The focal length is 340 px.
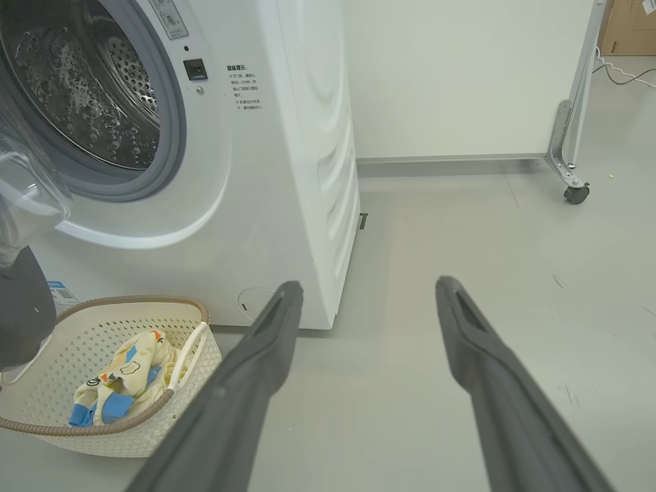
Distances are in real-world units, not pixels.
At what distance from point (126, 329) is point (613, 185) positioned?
124.6 cm

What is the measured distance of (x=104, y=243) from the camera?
0.58m

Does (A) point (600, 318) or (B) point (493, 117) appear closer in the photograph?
(A) point (600, 318)

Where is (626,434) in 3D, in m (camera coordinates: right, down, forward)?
(0.415, 0.264, 0.418)

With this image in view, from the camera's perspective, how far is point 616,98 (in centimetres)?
141.6

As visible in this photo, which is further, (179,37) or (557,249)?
(557,249)

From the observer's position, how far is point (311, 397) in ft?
1.82

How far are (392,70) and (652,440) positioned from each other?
3.034 ft

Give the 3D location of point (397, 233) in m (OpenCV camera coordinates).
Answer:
(0.179, -0.032, 0.862)

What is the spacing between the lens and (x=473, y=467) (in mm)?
430

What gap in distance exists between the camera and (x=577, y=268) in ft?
2.19

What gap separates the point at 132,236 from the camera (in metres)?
0.58

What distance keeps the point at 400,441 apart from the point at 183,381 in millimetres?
307

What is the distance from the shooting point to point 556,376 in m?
0.50

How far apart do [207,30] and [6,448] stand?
27.81 inches

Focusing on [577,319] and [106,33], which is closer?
[577,319]

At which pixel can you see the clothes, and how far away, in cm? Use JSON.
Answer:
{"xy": [125, 379], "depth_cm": 50.1}

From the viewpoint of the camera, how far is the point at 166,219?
54.6 centimetres
